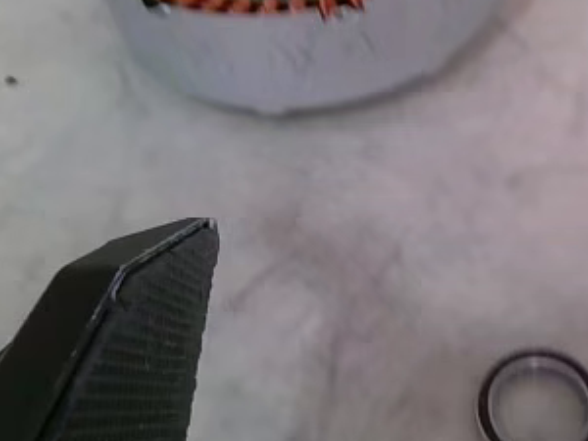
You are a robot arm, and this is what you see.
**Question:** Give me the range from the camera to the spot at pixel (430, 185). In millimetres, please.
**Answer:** 148 mm

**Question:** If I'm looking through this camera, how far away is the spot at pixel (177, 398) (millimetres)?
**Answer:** 90 mm

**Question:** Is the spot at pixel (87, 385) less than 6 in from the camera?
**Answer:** yes

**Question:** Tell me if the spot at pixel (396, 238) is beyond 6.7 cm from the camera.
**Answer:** yes

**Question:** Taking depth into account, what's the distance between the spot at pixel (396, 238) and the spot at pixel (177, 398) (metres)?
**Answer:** 0.064 m

